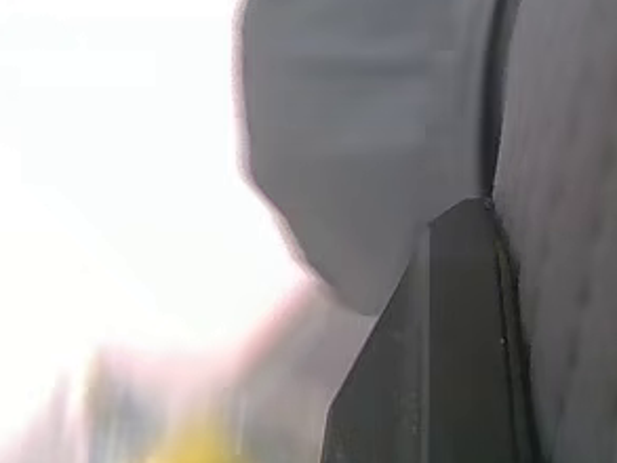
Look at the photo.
checking depth order, the spot at (49, 302) or the spot at (535, 459) nearer the camera?
A. the spot at (49, 302) B. the spot at (535, 459)

B

Find the depth of the spot at (426, 323).
A. 2.6 centimetres B. 4.3 centimetres C. 11.5 centimetres D. 7.0 centimetres

D

Estimate the distance that separates the spot at (491, 238) and the spot at (369, 407).

2.3 centimetres

Depth to the spot at (369, 407), please.
A. 3.1 centimetres B. 6.7 centimetres

B

How far is the spot at (49, 302) from the spot at (535, 459)?
A. 122.7 centimetres B. 65.6 centimetres C. 35.0 centimetres

B

i need the depth for the spot at (491, 238)
A. 12.7 centimetres B. 20.1 centimetres C. 5.1 centimetres D. 8.1 centimetres

D

What's the length of the vector from the spot at (434, 240) to the spot at (426, 323)?

1.2 centimetres

